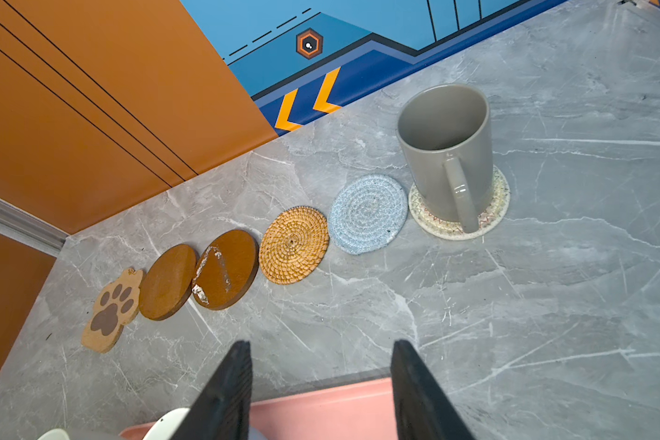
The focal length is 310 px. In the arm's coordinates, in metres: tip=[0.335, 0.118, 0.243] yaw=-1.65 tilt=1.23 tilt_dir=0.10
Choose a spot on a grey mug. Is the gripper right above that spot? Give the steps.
Grey mug: at (446, 115)
Going straight down, the gripper lands at: (451, 424)
Offset right in the picture ~ 0.070 m
Offset up in the picture ~ 0.222 m
Picture right, in the arm's axes = (cos(yaw), sin(yaw)) = (cos(-1.65), sin(-1.65)) = (-0.079, -0.997)
Picture up, in the arm's axes = (-sin(yaw), cos(yaw)) = (0.997, -0.079)
Move = offset right * picture right + offset up * picture up = 0.070 * (-0.079, -0.997) + 0.222 * (0.997, -0.079) = (0.216, -0.087) m
Target = tip + move = (0.335, 0.118) + (0.216, -0.087) = (0.551, 0.031) m
Distance to move = sqrt(0.216**2 + (-0.087)**2) = 0.233 m
Lined up (within 0.02 m)? 0.233 >= 0.02, so no
